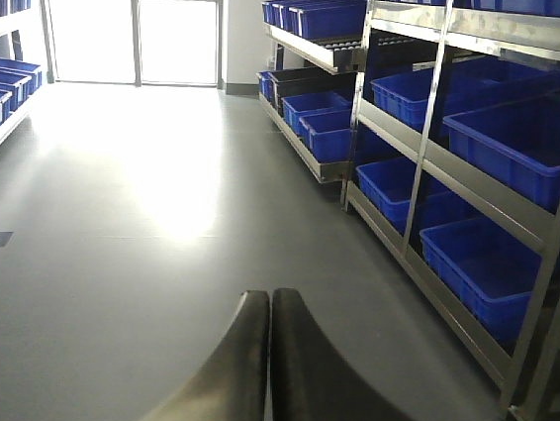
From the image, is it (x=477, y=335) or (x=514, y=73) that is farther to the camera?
(x=514, y=73)

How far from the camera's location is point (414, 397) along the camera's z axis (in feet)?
4.477

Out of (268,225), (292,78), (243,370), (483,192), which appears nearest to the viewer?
(243,370)

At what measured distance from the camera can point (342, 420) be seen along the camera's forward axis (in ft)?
0.220

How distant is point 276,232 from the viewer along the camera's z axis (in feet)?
7.263

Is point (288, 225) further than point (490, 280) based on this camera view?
Yes

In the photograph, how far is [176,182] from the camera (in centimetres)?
269.7

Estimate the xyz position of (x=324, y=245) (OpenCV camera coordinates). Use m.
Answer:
(0.190, 0.150, 2.130)

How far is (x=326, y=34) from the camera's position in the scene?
2653 millimetres

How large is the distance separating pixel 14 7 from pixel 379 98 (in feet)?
8.009

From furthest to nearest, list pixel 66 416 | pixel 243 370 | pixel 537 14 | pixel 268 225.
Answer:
pixel 268 225 → pixel 66 416 → pixel 537 14 → pixel 243 370

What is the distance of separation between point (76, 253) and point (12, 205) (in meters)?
0.620

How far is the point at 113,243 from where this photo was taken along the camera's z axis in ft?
6.748

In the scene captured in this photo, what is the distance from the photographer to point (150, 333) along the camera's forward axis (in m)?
1.547

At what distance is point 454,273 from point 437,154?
0.382 meters

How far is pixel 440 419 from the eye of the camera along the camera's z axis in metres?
1.301

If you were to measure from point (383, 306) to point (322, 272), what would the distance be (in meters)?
0.286

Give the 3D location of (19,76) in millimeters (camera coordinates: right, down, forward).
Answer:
(-1733, -890, 3247)

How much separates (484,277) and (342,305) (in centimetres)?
47.0

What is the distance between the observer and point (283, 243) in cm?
212.2

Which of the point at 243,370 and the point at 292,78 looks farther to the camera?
the point at 292,78

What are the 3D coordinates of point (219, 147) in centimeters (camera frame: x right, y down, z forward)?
(-41.1, -42.9, 330.9)

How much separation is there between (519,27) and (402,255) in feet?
2.991
